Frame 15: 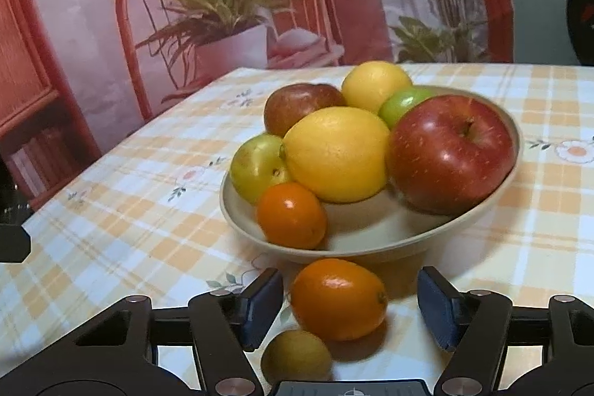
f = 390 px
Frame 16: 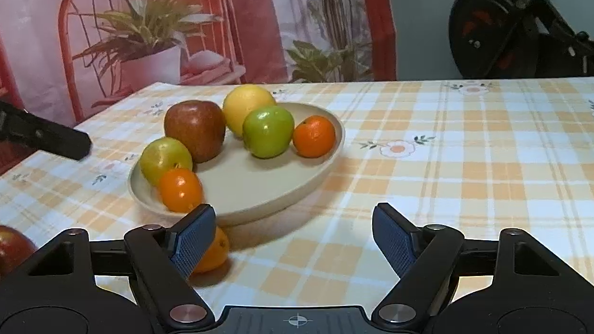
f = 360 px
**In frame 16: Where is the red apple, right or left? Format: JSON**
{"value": "left"}

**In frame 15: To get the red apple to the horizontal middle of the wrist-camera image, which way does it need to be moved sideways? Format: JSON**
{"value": "left"}

